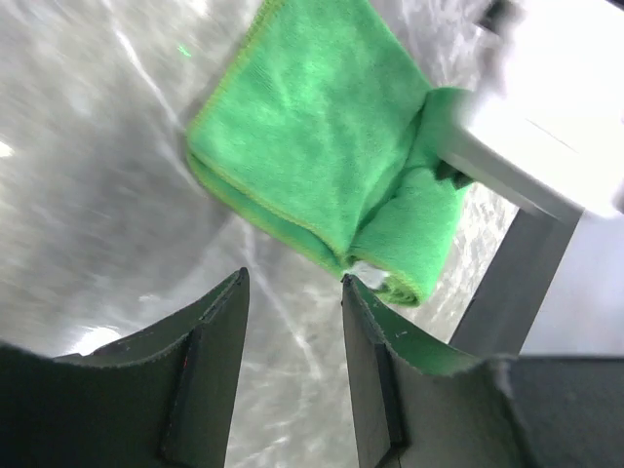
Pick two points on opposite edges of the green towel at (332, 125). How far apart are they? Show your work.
True span ≈ 16.7 cm
Edges: (231, 65), (461, 203)
Span in the image = √((461 - 231)² + (203 - 65)²) = 268 px
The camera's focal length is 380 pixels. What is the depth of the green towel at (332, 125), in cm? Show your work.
Distance = focal length × true span / span in the image = 380 × 16.7 / 268 = 23.7 cm
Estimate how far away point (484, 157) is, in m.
0.10
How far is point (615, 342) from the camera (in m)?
0.61
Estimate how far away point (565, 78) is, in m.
0.09
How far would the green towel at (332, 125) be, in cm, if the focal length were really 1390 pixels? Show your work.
Distance = focal length × true span / span in the image = 1390 × 16.7 / 268 = 86.6 cm
